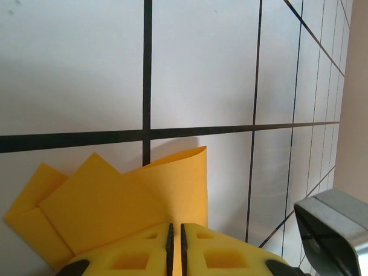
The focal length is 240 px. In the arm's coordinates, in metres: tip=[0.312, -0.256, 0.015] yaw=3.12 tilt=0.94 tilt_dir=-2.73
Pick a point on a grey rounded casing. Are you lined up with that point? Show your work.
Grey rounded casing: pixel (334, 232)
Spot straight below the gripper: (172, 232)
Offset right in the image ≈ 0.047 m
Offset up in the image ≈ -0.003 m
Image right, in the arm's axes = (cos(yaw), sin(yaw)) = (cos(3.12), sin(3.12)) = (-1.000, 0.022)
Image up, in the arm's axes = (-sin(yaw), cos(yaw)) = (-0.022, -1.000)
Move = offset right × image right + offset up × image up = 0.047 × (-1.000, 0.022) + (-0.003) × (-0.022, -1.000) = (-0.047, 0.004) m
Target = tip + move = (0.312, -0.256) + (-0.047, 0.004) = (0.265, -0.252) m
Distance to move = √((-0.047)² + 0.004²) = 0.047 m
Lined up (within 0.02 m)? 0.047 ≥ 0.02, so no
